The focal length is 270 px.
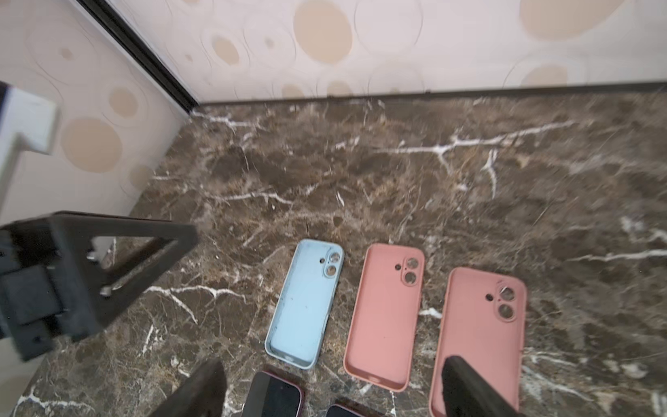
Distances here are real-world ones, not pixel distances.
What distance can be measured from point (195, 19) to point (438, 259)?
58.8 cm

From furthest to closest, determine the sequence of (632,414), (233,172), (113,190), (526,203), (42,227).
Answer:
1. (113,190)
2. (233,172)
3. (526,203)
4. (632,414)
5. (42,227)

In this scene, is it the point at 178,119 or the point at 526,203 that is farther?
the point at 178,119

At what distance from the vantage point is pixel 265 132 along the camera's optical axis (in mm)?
557

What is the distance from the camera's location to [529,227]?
1.032 feet

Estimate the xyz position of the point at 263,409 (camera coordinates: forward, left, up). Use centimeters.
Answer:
(31.6, 8.2, -22.4)

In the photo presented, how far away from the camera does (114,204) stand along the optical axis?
0.618 m

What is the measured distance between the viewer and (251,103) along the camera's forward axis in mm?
629

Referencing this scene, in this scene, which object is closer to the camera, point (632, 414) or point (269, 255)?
point (632, 414)

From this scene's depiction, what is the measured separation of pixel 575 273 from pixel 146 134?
2.745ft

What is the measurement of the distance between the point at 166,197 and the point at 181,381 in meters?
0.346

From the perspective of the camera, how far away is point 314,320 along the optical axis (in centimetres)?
34.8

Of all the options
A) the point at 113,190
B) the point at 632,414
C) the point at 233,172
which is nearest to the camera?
the point at 632,414

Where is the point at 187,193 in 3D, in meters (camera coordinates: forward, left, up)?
(0.554, 0.298, 0.028)

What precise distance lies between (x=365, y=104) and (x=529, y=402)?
441mm

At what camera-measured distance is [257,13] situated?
476mm

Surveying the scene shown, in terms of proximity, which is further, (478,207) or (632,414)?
(478,207)

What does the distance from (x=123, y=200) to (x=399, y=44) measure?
0.663 metres

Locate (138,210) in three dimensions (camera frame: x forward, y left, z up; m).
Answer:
(0.585, 0.420, -0.004)

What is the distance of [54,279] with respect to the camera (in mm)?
146

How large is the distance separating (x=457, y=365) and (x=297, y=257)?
12.92 inches

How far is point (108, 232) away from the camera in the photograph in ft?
0.545

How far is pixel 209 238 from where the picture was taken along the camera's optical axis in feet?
1.564
